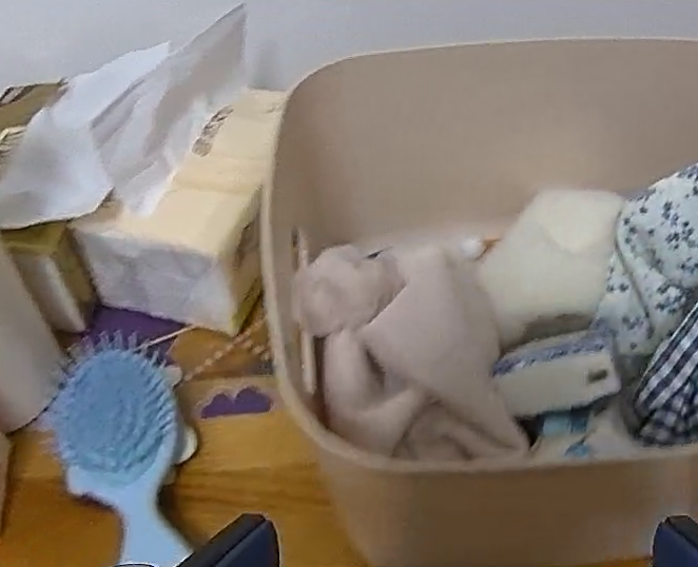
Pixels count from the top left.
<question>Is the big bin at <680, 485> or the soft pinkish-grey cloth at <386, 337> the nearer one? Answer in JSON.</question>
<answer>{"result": "big bin"}</answer>
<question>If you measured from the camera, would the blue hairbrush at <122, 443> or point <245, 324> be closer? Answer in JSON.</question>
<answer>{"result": "blue hairbrush at <122, 443>"}</answer>
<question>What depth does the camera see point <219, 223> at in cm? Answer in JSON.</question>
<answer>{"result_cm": 35.0}</answer>
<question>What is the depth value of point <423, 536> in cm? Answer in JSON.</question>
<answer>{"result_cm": 24.4}</answer>
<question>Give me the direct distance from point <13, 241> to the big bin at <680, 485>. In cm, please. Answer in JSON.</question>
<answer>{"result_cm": 30.6}</answer>
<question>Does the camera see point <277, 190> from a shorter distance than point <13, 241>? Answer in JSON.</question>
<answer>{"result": true}</answer>
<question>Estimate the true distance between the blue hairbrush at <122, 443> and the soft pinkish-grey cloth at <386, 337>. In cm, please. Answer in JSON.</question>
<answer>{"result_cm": 13.0}</answer>
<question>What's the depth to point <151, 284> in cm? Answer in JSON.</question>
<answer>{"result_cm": 37.7}</answer>
